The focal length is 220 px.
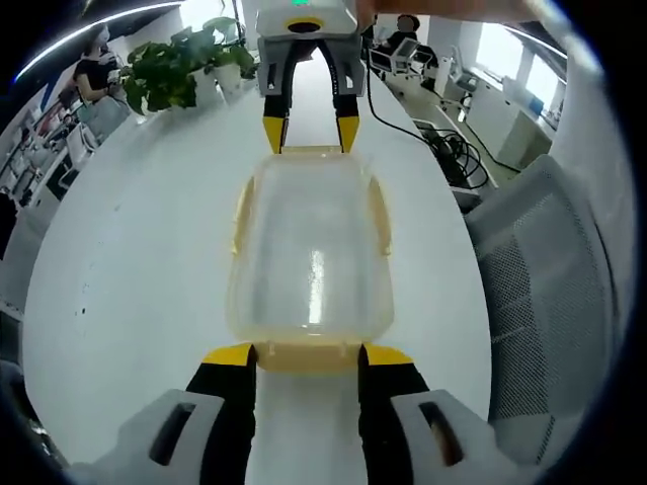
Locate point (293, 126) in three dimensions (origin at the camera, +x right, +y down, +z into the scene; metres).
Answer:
(-0.057, -0.225, 0.369)

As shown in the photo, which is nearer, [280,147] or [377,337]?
[377,337]

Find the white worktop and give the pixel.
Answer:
(131, 263)

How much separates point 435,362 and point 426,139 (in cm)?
58.9

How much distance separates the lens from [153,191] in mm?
292

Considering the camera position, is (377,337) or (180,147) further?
(180,147)

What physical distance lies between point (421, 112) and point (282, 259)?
8.666 feet

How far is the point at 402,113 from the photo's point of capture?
0.41 meters

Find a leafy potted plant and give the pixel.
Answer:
(177, 71)

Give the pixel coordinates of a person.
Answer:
[95,66]

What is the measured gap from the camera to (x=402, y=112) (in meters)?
0.42

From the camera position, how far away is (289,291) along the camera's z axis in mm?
183

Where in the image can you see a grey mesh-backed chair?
[552, 274]

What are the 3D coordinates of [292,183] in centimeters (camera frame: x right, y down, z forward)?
(-3.4, -6.5, 22.9)

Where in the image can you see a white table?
(131,284)

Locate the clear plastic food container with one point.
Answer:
(310, 254)

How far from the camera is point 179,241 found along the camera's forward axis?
0.788ft

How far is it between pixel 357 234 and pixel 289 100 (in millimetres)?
152

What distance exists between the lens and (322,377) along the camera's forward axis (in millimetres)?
169

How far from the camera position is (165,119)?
0.47 meters

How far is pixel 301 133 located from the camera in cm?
35.4

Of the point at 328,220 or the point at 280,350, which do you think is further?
the point at 328,220

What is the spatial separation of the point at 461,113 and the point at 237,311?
133.56 inches
